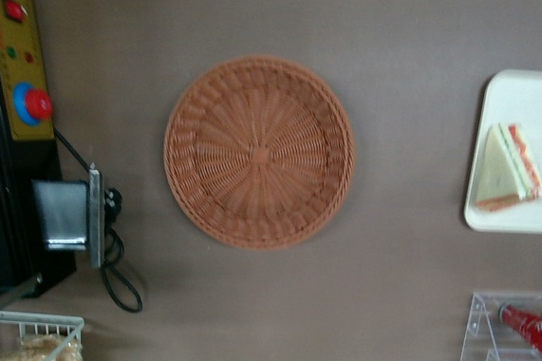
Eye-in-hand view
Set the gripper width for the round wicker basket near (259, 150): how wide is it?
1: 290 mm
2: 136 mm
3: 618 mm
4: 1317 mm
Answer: 1
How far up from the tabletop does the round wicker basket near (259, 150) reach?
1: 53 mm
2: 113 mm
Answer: 1
